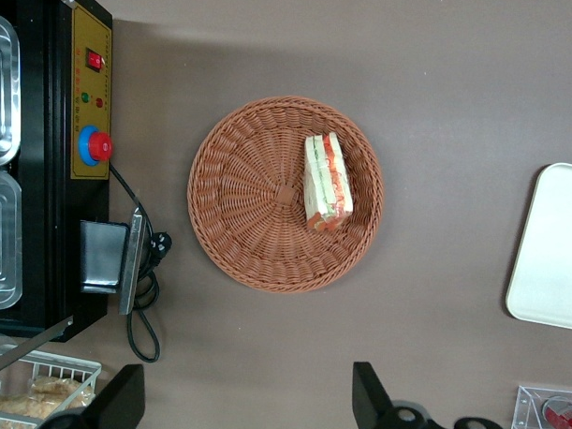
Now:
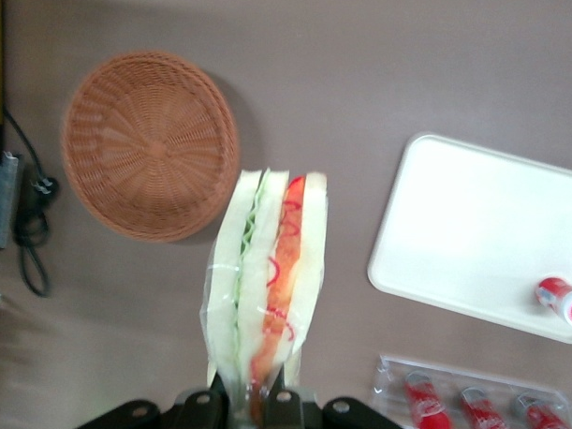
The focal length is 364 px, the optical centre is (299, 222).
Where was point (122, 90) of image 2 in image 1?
[246, 136]
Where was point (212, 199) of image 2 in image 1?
[352, 243]
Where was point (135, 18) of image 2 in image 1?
[253, 62]
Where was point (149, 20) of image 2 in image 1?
[268, 63]
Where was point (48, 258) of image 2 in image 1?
[156, 320]
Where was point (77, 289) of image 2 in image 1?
[190, 350]
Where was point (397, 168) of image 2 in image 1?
[527, 196]
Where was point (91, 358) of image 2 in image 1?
[206, 424]
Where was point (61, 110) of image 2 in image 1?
[171, 160]
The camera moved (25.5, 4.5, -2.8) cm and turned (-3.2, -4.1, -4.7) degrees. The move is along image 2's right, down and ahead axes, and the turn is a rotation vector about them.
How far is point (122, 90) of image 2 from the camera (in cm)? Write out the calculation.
In image 1: (246, 136)
Lens distortion: small
With the camera's turn undone = (246, 136) rotated by (3.2, 4.1, 4.7) degrees = (280, 112)
Disparity in x = 280 - 122 = 158 px
Pixels from centre = 280 - 299 = -19 px
Depth = (focal length · move right - pixels from centre · move ahead) / disparity = (364 · 25.5 - (-19) · (-2.8)) / 158 = (9282 - 53.2) / 158 = 9228.8 / 158 = 58.4 cm
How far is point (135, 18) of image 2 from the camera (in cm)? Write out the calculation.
In image 1: (253, 62)
Lens distortion: small
With the camera's turn undone = (253, 62) rotated by (3.2, 4.1, 4.7) degrees = (293, 36)
Disparity in x = 293 - 135 = 158 px
Pixels from centre = 293 - 299 = -6 px
Depth = (focal length · move right - pixels from centre · move ahead) / disparity = (364 · 25.5 - (-6) · (-2.8)) / 158 = (9282 - 16.8) / 158 = 9265.2 / 158 = 58.6 cm
